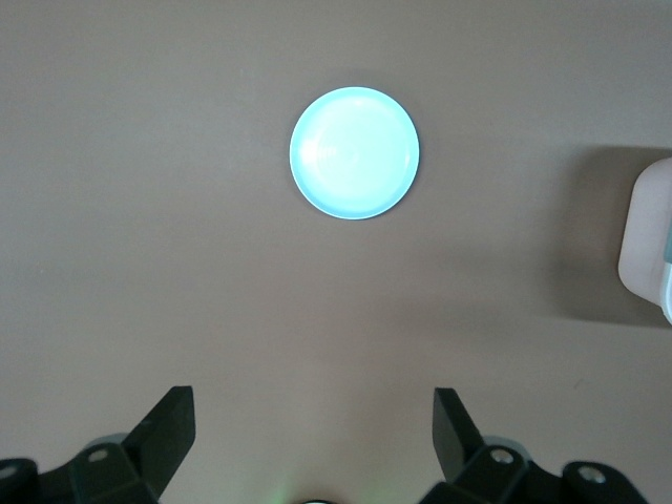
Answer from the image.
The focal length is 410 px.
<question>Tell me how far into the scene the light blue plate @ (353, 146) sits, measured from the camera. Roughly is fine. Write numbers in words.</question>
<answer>twenty-three inches</answer>
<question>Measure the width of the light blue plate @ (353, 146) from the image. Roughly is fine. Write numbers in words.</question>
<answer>seven inches</answer>
